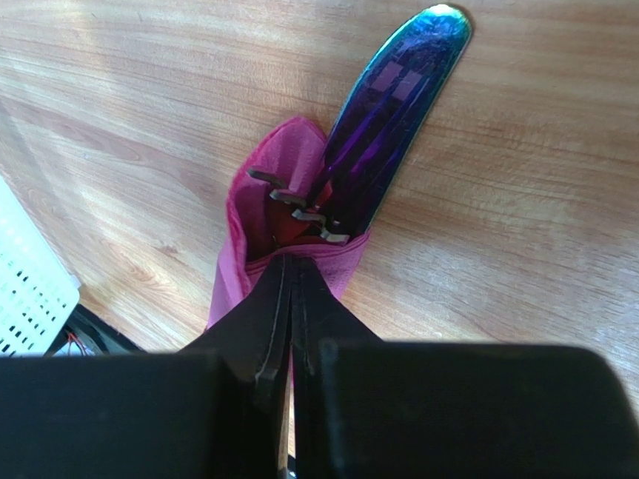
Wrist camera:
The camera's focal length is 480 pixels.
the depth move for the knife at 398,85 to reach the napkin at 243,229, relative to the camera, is farther
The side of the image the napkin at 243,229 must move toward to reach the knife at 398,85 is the right.
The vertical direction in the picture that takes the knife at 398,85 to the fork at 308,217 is down.
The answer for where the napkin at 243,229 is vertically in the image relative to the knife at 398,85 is down.
